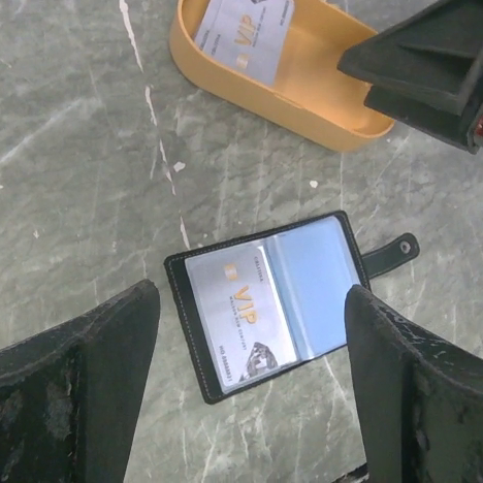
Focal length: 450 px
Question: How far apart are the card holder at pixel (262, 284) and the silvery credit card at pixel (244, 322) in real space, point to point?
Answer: The straight-line distance between the card holder at pixel (262, 284) and the silvery credit card at pixel (244, 322) is 3.1 centimeters.

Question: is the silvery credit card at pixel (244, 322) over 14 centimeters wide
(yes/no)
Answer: no

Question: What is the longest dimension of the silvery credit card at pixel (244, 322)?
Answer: The longest visible dimension of the silvery credit card at pixel (244, 322) is 9.3 centimeters.

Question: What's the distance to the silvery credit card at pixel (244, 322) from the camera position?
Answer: The silvery credit card at pixel (244, 322) lies at roughly 31.4 centimeters from the camera.

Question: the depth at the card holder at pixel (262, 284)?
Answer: Measured from the camera, the card holder at pixel (262, 284) is 32.4 centimeters away.

